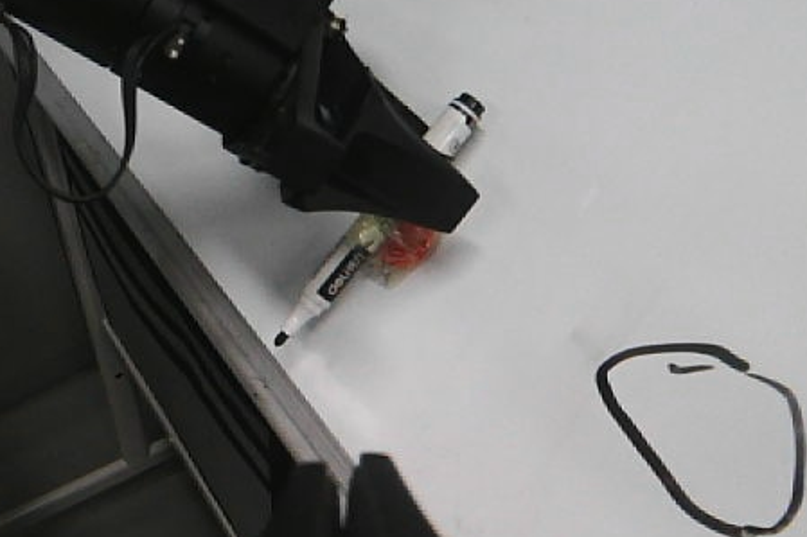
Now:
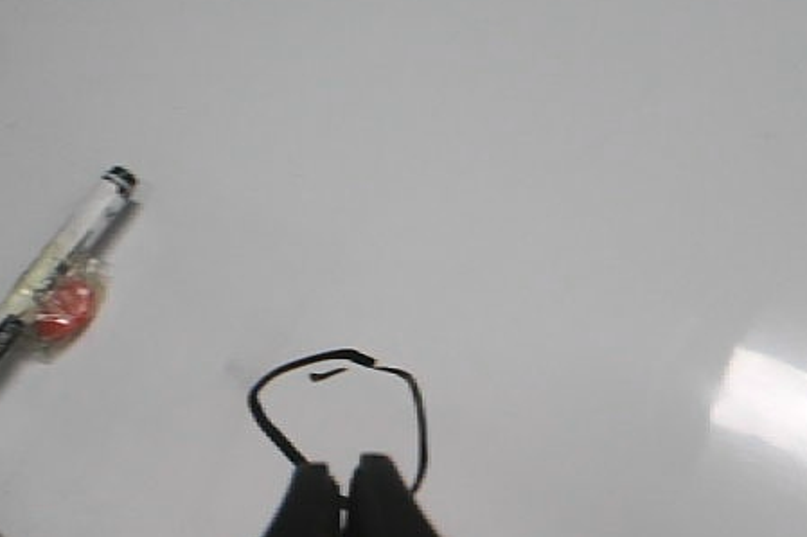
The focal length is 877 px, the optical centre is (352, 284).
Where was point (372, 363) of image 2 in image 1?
[746, 368]
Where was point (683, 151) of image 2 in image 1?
out of view
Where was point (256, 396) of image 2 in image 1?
[605, 374]
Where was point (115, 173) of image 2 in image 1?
[463, 101]
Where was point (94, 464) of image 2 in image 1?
[432, 404]
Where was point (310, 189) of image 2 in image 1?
[687, 144]
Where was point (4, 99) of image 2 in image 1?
out of view
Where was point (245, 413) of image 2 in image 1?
[592, 391]
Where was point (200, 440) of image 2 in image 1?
[541, 407]
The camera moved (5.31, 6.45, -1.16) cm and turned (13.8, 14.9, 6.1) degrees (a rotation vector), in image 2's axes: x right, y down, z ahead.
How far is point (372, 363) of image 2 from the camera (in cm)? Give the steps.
Same point in image 1: (746, 368)
Lens distortion: small
Corrected for the turn = (746, 368) rotated by (-13.8, -14.9, -6.1) degrees = (524, 545)
Shift in y = 545 - 363 = 182 px
Pixels from centre = 545 - 284 = 261 px
Depth = (focal length * move down - pixels from centre * move ahead) / shift = (877 * 6.45 - 261 * (-1.16)) / 182 = (5656.65 - (-302.76)) / 182 = 5959.41 / 182 = 32.7 cm
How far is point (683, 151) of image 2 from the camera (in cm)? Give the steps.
Same point in image 1: out of view, so can't triangulate
Estimated depth: about 32.9 cm
